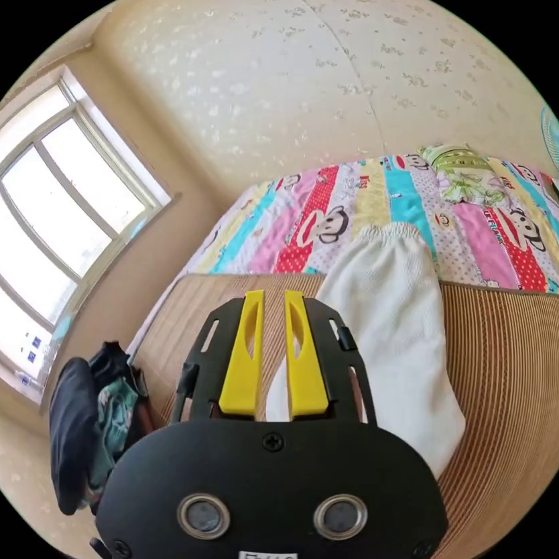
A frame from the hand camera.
How far does point (157,268) sit from point (165,188), in metres?

0.626 meters.

From the viewpoint of this shot, is point (239,283) under 1 meter away? (yes/no)

Yes.

Tell me the distance from the camera to point (109,320). (Unit: metres)

0.914 meters.

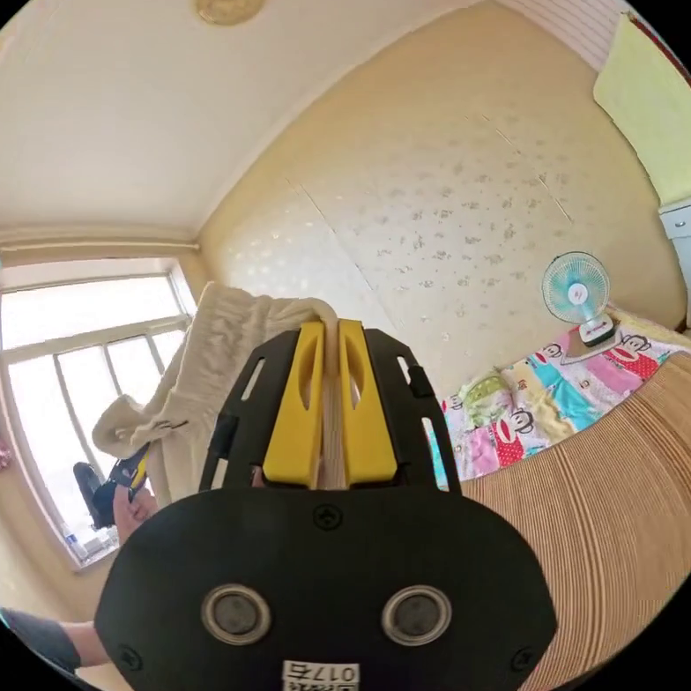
How far does point (363,140) sit from point (222,133), in metres?

1.223 meters.

From the viewpoint of this shot, is point (356,258) under 1.3 meters away? (yes/no)

No.

Tell me the distance from the camera to point (414,182). (Unit: metres)

1.414 meters.

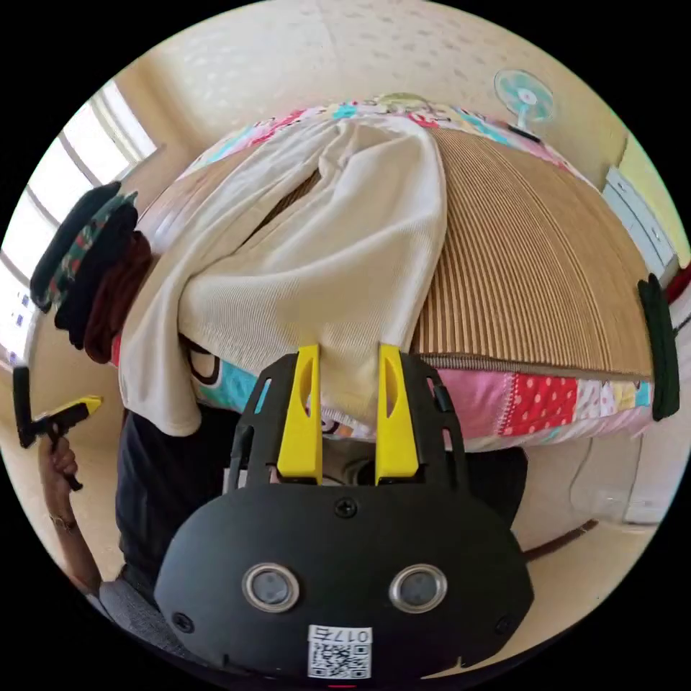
How far does point (500,445) sit from point (498,379), in metres?

0.084 meters.

From the viewpoint of this shot, is point (475,378) under 0.12 meters away? (yes/no)

No.

Tell me the distance from the camera to point (491,322). (Unit: metres)

0.158 meters.

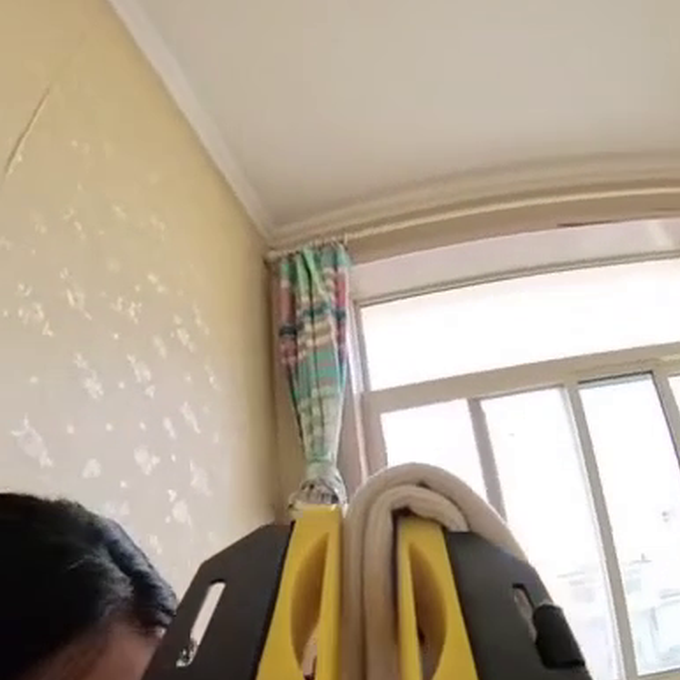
How far does point (458,448) sit from point (656,263), in metres?

1.498 meters.

From the viewpoint of this shot, is point (383,377) under 1 meter away? (yes/no)

No.

Tell me the distance from the camera to point (488,115). (Unit: metres)

2.195 meters.

